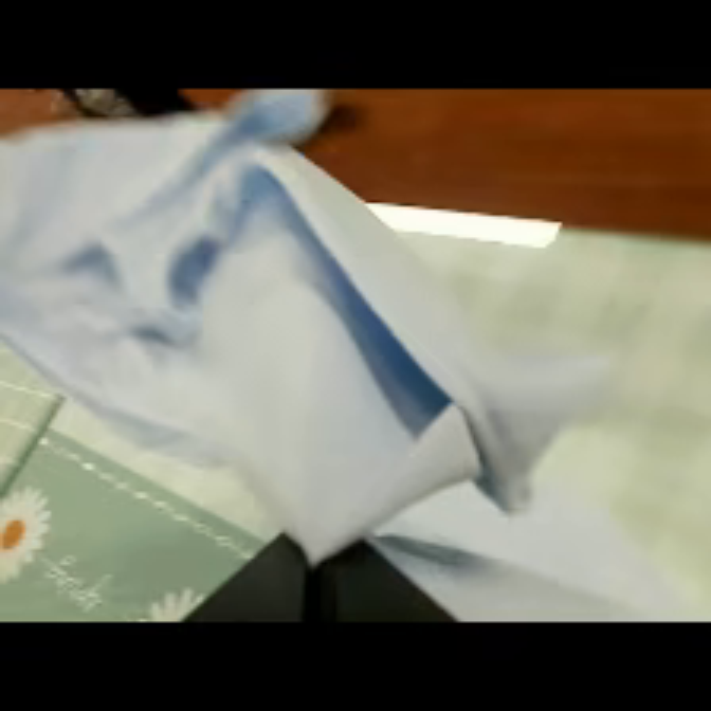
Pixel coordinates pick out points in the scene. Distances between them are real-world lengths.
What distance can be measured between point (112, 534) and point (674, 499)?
53.8 cm

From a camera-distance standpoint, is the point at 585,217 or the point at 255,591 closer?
the point at 255,591

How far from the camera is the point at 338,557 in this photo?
165mm

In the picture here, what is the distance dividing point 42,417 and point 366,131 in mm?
523

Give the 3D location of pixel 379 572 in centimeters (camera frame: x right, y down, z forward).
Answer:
(1.5, 3.8, 15.5)

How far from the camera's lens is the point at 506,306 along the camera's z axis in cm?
65.5

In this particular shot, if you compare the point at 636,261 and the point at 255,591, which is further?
the point at 636,261

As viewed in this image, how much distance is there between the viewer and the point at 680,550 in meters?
0.52

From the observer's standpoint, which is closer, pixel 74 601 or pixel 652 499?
pixel 652 499

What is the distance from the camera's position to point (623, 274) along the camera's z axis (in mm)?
609

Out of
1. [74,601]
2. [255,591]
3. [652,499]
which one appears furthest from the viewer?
[74,601]

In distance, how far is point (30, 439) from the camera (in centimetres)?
90.4

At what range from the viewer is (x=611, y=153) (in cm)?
60.9

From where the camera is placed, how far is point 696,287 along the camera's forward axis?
57.3 centimetres

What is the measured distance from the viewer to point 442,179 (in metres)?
0.71

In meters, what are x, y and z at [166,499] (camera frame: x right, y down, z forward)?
(-0.148, 0.109, 0.758)

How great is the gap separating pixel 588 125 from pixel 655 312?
6.48 inches

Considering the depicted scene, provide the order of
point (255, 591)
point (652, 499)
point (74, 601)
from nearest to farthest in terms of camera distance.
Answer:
point (255, 591) → point (652, 499) → point (74, 601)

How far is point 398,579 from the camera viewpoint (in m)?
0.15

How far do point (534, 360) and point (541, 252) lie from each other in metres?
0.11

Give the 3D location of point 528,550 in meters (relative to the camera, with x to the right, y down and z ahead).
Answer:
(0.168, 0.119, 0.557)

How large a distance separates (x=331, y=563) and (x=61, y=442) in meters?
0.78

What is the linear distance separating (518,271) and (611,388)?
143 millimetres
